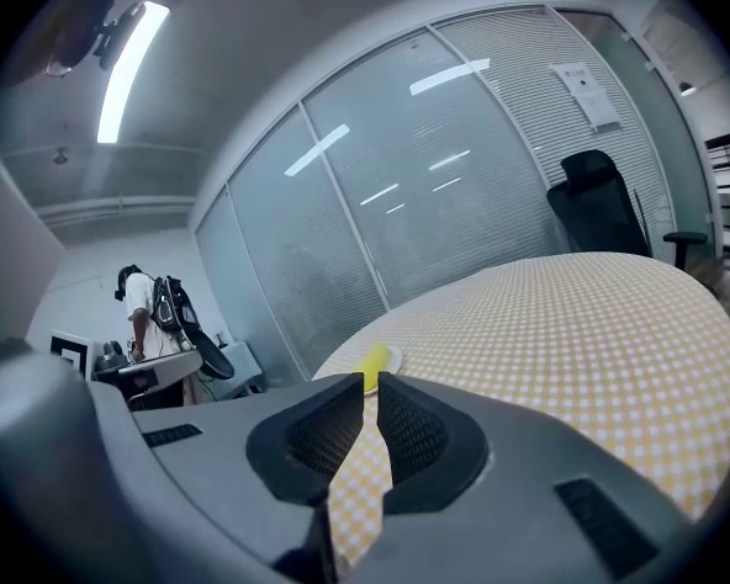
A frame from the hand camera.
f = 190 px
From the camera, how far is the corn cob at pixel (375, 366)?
It's about 381 millimeters away.
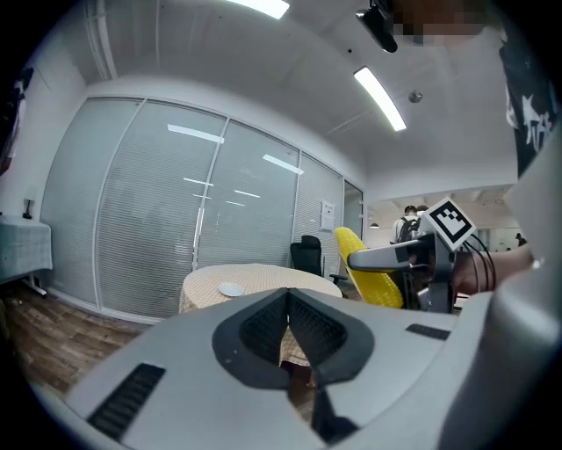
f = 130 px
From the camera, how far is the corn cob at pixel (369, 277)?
It's about 149 millimeters away.
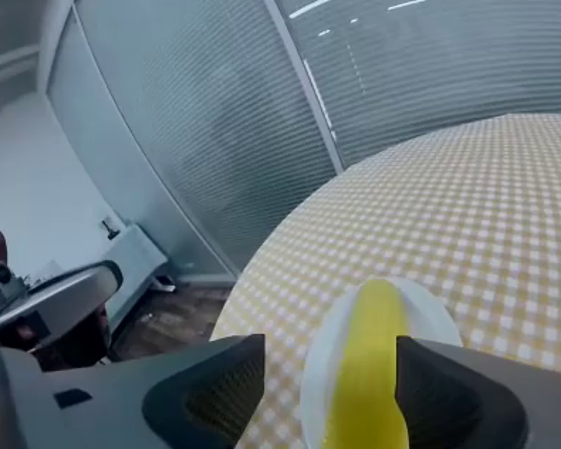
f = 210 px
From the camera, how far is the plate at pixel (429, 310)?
It's about 141 millimeters away.
